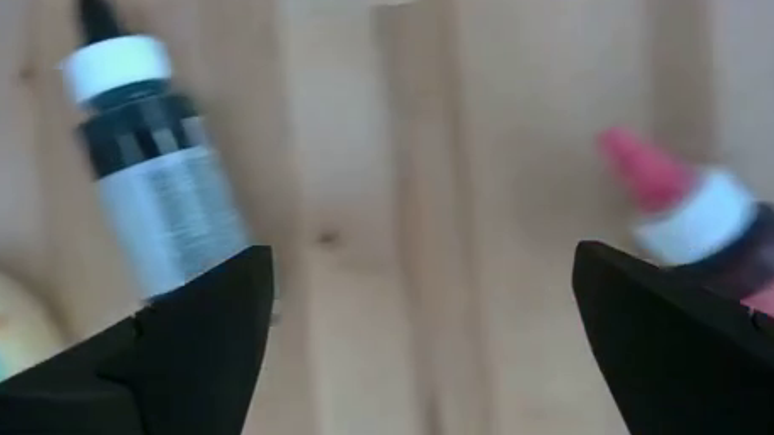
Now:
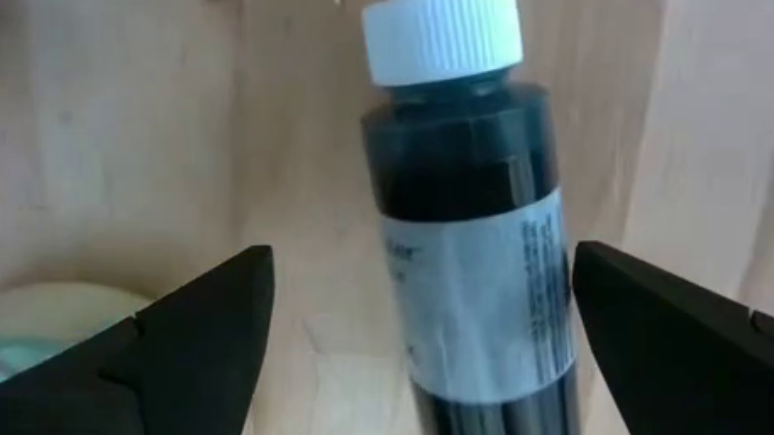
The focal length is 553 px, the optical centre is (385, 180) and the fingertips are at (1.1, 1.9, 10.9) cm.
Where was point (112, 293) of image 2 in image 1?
out of view
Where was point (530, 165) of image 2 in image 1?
[171, 128]
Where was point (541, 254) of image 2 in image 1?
[187, 181]
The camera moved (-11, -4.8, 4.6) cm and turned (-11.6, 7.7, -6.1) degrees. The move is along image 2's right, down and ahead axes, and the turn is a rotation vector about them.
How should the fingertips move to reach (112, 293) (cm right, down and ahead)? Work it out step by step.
In image 1: out of view, so can't triangulate
Estimated depth: about 12.5 cm
Right of the camera = (x - centre x) * depth / focal length = (112 - 385) * 12.5 / 553 = -6.2 cm
Down from the camera = (y - centre y) * depth / focal length = (293 - 180) * 12.5 / 553 = 2.6 cm
From the fingertips = (right, down, depth) - fingertips = (-6.2, 2.6, 12.5) - (1.1, 1.9, 10.9) = (-7.3, 0.7, 1.6) cm
Would the fingertips close on that exact spot? no
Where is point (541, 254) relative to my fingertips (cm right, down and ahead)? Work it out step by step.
In image 1: (187, 181)
Lens distortion: small
Without the rotation = (187, 181) rotated by (11.6, -7.7, 6.1) degrees = (99, 37)
Parallax in x = 99 - 541 = -442 px
Pixels from centre = 99 - 385 = -286 px
Depth = (focal length * move right - pixels from centre * move ahead) / parallax = (553 * (-11) - (-286) * 4.6) / (-442) = (-6083 - (-1315.6)) / (-442) = -4767.4 / (-442) = 10.8 cm
Right of the camera = (x - centre x) * depth / focal length = (541 - 385) * 10.8 / 553 = 3.0 cm
Down from the camera = (y - centre y) * depth / focal length = (254 - 180) * 10.8 / 553 = 1.4 cm
From the fingertips = (right, down, depth) - fingertips = (3.0, 1.4, 10.8) - (1.1, 1.9, 10.9) = (1.9, -0.5, -0.1) cm
Would the fingertips close on that exact spot? yes
